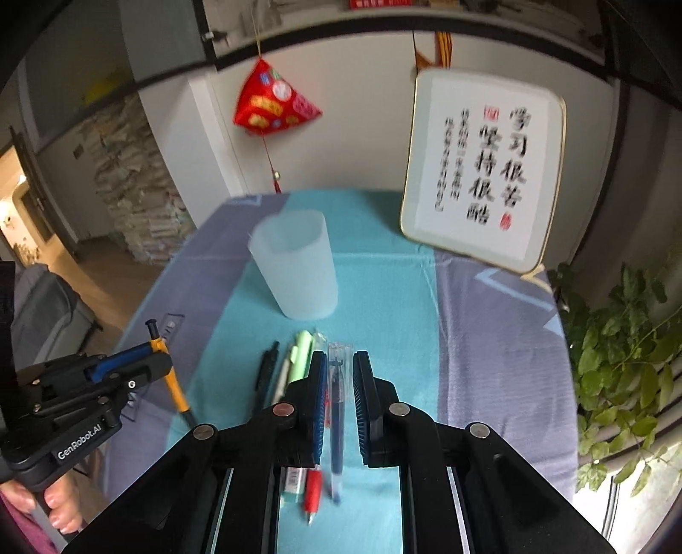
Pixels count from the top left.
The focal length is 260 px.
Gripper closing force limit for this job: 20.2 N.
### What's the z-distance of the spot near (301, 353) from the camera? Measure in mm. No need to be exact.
243 mm

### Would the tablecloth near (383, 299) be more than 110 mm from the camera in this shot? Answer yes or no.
Yes

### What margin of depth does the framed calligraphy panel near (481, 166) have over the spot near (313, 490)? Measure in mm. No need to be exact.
93 mm

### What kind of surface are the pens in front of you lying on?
They are lying on a table covered with a blue and purple-grey cloth.

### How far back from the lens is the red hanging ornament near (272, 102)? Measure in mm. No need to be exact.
427 mm

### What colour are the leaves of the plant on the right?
The leaves are green.

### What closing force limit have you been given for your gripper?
The gripper closing force limit is 20.2 N.

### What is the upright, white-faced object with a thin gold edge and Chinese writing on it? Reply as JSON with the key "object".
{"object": "framed sign"}

